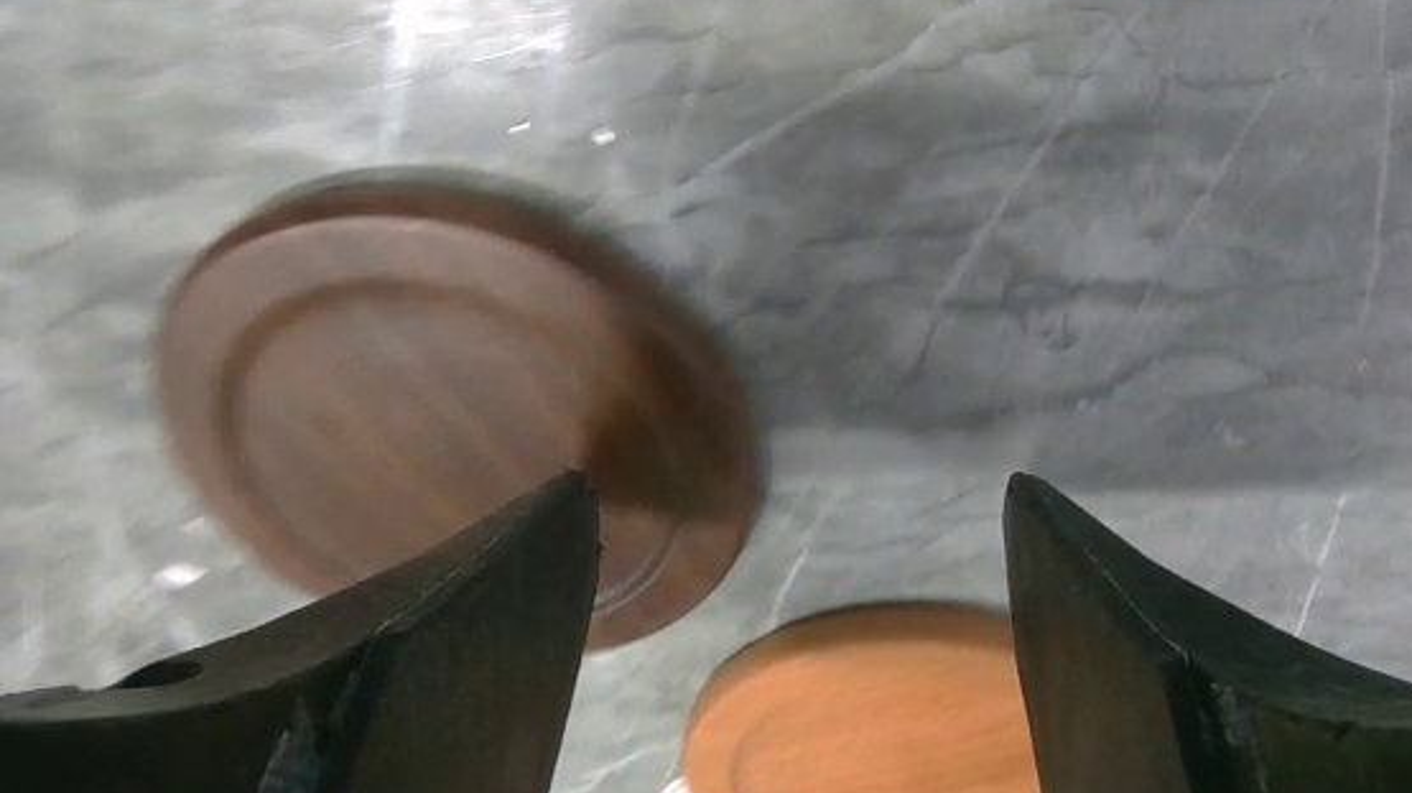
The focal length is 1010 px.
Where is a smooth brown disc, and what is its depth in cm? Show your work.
Location: (393, 355)
Edges: (158, 342), (756, 458)
Apparent size = sqrt((756 - 158)^2 + (458 - 342)^2) = 609 px
Physical size: about 9.0 cm
Depth = focal length * physical size / apparent size = 1010 * 9.0 / 609 = 14.9 cm
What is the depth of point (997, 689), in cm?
17.9
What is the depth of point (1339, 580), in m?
0.167
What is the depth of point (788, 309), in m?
0.140
